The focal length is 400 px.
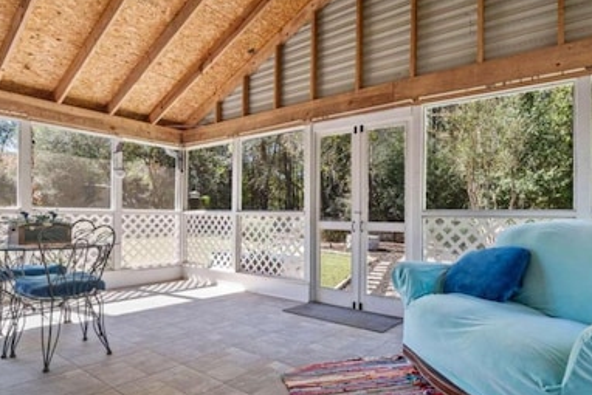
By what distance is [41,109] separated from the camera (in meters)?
5.26

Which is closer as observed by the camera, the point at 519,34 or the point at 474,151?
the point at 519,34

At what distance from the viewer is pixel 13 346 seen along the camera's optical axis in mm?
3045

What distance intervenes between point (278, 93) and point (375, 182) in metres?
1.92

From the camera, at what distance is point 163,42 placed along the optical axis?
15.8 ft

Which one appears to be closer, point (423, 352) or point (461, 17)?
point (423, 352)

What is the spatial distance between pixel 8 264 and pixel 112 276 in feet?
7.93

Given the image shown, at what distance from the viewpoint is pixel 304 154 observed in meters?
5.15

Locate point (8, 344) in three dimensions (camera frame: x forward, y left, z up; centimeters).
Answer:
(328, 226, -118)

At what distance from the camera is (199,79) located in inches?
229

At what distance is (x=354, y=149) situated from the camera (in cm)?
468

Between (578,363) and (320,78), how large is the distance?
174 inches

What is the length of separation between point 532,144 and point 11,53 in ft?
18.9

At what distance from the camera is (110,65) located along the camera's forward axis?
5180 mm

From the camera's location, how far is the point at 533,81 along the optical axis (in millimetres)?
3424

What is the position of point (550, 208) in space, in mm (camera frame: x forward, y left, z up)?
(3532, -2365, -103)

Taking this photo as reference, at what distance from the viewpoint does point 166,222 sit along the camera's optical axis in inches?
263

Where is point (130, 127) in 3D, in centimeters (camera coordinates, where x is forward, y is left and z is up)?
(612, 240, 101)

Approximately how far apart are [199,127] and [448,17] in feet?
13.2

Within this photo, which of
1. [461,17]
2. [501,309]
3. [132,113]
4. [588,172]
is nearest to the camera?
[501,309]

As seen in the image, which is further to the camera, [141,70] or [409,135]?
[141,70]

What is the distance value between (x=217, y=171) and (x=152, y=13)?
2521mm

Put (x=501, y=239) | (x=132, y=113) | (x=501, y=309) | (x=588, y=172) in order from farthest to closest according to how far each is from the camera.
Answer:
(x=132, y=113) → (x=588, y=172) → (x=501, y=239) → (x=501, y=309)
